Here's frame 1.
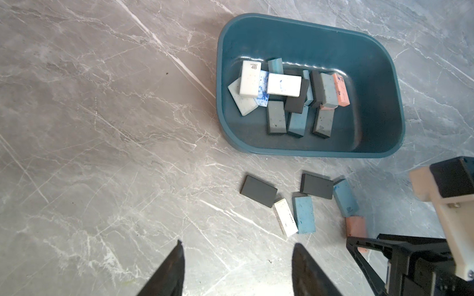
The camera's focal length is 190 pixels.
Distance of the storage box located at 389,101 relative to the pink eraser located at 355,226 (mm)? 169
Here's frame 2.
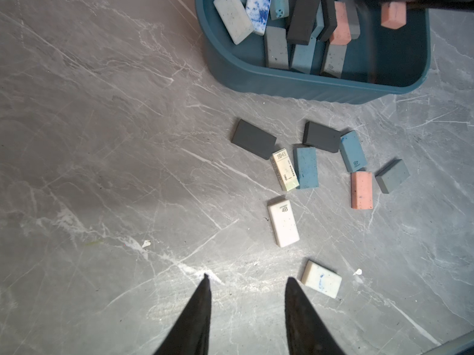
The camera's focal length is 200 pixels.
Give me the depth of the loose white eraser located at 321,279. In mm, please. 225
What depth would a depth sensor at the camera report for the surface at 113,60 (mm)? 199
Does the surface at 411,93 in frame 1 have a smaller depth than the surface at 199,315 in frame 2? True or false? False
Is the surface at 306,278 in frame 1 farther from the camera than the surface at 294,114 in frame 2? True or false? False
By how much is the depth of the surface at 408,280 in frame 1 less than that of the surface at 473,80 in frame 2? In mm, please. 143
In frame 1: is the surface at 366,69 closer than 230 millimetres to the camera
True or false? False
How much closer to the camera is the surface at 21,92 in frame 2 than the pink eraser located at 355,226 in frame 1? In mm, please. 84
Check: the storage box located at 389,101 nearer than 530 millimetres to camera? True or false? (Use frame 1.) True
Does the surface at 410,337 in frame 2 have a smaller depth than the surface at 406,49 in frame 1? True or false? True
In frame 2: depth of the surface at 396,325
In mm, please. 256
